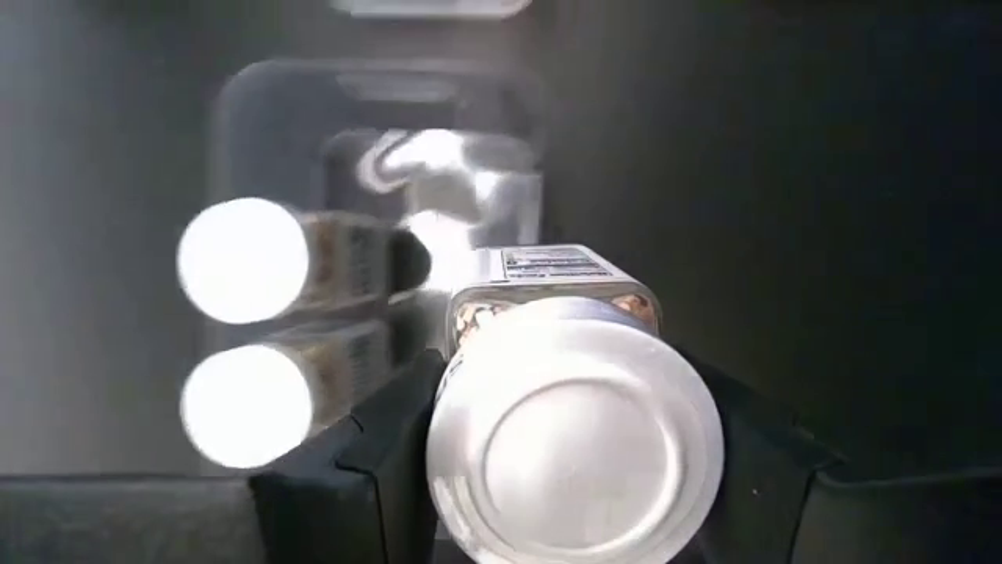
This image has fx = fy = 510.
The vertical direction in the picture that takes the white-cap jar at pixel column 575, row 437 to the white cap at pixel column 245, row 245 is up.
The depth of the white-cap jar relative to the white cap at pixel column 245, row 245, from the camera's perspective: closer.
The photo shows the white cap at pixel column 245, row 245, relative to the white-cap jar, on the left.
